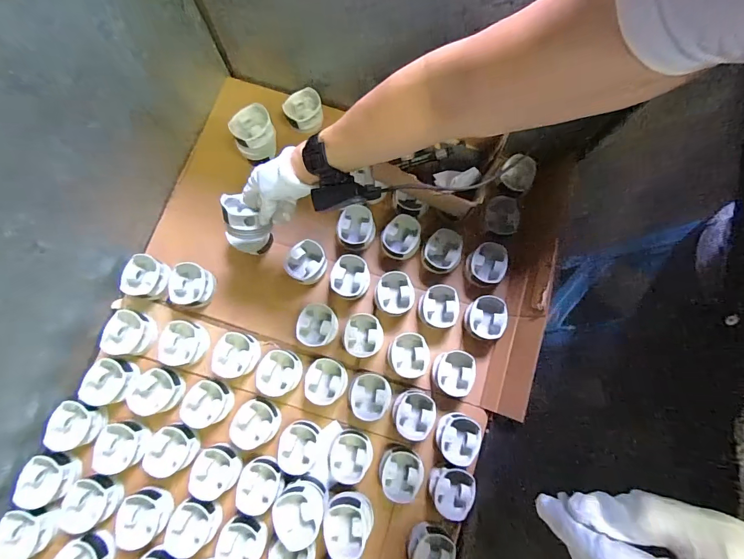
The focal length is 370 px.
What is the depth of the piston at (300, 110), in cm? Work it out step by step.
Opposite edges: (306, 87), (306, 133)
Actual size ≈ 9.4 cm
Size in pixels = 133 - 87 = 46 px
Distance from the camera = focal length · actual size / size in pixels = 370 · 9.4 / 46 = 75.6 cm
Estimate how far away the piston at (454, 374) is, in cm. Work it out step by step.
Opposite edges: (455, 350), (455, 398)
Actual size ≈ 8.7 cm
Size in pixels = 398 - 350 = 48 px
Distance from the camera = focal length · actual size / size in pixels = 370 · 8.7 / 48 = 67.1 cm
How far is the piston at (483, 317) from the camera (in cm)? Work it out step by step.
Opposite edges: (486, 295), (486, 340)
Actual size ≈ 8.2 cm
Size in pixels = 340 - 295 = 45 px
Distance from the camera = focal length · actual size / size in pixels = 370 · 8.2 / 45 = 67.4 cm
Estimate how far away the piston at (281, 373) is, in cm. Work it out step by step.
Opposite edges: (278, 348), (278, 397)
Actual size ≈ 8.7 cm
Size in pixels = 397 - 348 = 49 px
Distance from the camera = focal length · actual size / size in pixels = 370 · 8.7 / 49 = 65.7 cm
